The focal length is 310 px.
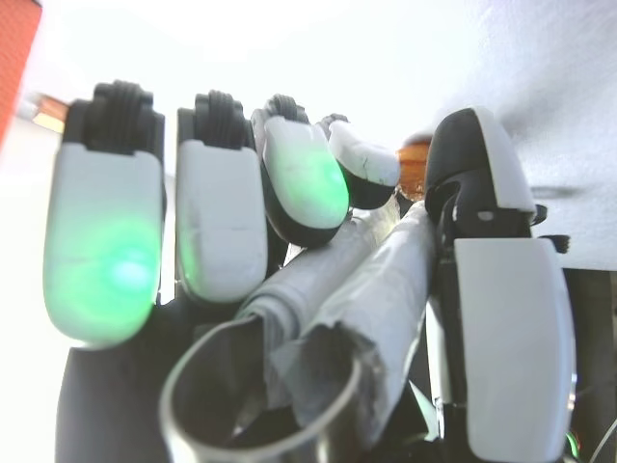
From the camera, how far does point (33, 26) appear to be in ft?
0.430
